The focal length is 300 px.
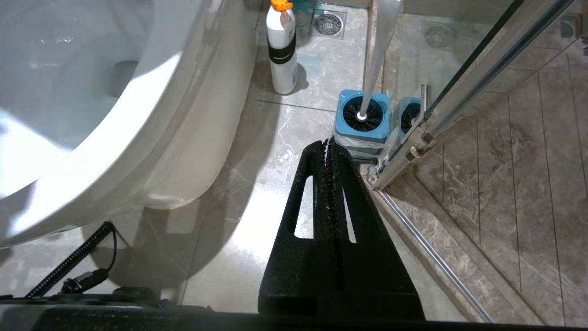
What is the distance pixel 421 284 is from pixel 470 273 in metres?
0.092

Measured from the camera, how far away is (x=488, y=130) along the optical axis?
2.247 feet

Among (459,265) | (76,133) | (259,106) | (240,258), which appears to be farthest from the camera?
(259,106)

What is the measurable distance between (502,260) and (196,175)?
0.632 metres

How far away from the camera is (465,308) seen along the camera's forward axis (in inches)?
21.68

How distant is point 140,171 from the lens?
35.4 centimetres

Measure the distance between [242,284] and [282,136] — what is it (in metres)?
0.345

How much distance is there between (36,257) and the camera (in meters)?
0.644

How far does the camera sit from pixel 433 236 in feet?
1.901

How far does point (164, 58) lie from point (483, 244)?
2.155 ft

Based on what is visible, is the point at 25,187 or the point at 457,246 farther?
the point at 457,246

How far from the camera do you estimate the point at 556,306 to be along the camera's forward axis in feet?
1.878

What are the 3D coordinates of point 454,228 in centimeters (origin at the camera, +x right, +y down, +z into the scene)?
(32.5, 12.8, 59.6)

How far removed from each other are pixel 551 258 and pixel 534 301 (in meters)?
0.096

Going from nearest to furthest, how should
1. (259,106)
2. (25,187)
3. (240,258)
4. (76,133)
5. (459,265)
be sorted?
1. (25,187)
2. (76,133)
3. (459,265)
4. (240,258)
5. (259,106)

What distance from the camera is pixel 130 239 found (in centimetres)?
65.6

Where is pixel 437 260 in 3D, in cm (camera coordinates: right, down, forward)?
(27.5, 18.3, 56.6)

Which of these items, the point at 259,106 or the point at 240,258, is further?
the point at 259,106

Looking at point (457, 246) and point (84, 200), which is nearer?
point (84, 200)

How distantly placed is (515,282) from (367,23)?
71.0cm

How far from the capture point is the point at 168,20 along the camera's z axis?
1.158 feet

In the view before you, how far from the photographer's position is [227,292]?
0.618 m

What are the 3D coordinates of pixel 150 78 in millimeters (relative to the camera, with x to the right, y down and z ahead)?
(-160, -97, 327)
